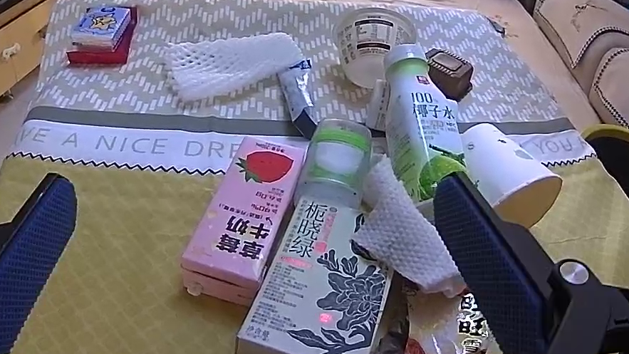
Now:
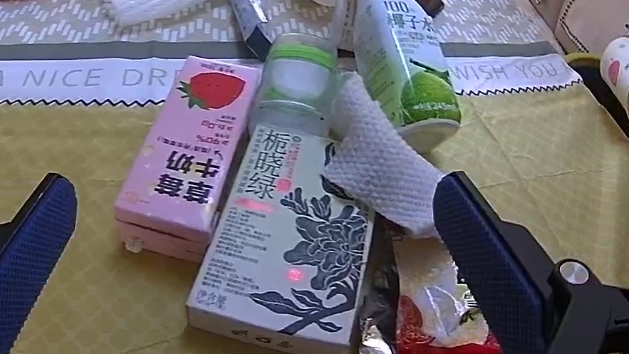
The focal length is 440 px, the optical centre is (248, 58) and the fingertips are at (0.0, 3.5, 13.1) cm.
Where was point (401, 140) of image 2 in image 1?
[418, 213]
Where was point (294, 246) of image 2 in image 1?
[326, 295]
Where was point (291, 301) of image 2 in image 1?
[320, 338]
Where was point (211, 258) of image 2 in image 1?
[259, 301]
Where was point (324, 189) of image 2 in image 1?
[353, 251]
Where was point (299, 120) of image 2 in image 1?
[336, 193]
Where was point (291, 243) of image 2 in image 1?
[323, 292]
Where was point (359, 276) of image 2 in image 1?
[376, 320]
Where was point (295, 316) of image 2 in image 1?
[323, 349]
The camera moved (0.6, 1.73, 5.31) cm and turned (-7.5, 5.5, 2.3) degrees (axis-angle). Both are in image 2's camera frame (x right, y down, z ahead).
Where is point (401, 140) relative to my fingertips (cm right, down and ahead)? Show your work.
In image 1: (418, 213)
Lens distortion: too large to triangulate
Depth by eye ~ 21.4 cm
Right of the camera ~ 7.9 cm
Down from the camera ~ 4.2 cm
From the fingertips = (right, down, depth) - fingertips = (7.9, 4.2, 21.4) - (0.0, 3.5, 13.1) = (7.9, 0.7, 8.3) cm
Is that point where the fingertips would close? no
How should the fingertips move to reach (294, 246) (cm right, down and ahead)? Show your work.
In image 1: (326, 295)
Lens distortion: too large to triangulate
Depth by eye ~ 18.8 cm
Right of the camera ~ 2.1 cm
Down from the camera ~ 8.6 cm
From the fingertips = (right, down, depth) - fingertips = (2.1, 8.6, 18.8) - (0.0, 3.5, 13.1) = (2.1, 5.1, 5.7) cm
Is that point where the fingertips would close? no
